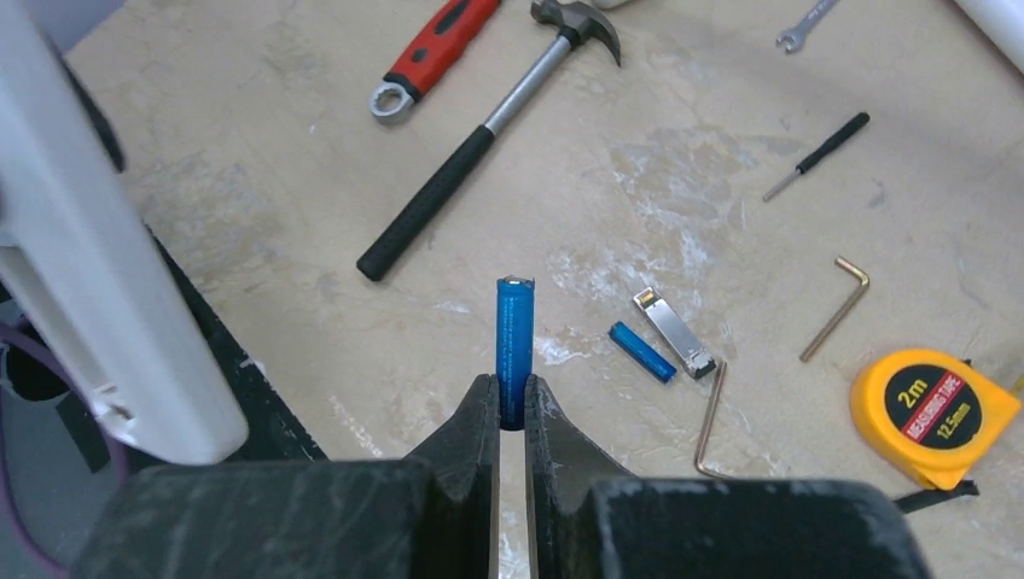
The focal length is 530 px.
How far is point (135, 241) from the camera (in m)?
0.122
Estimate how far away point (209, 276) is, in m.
0.377
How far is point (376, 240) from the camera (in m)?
0.343
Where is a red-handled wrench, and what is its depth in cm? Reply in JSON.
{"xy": [435, 48], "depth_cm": 38.3}
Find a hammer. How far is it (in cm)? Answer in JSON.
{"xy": [420, 211], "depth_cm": 34.3}
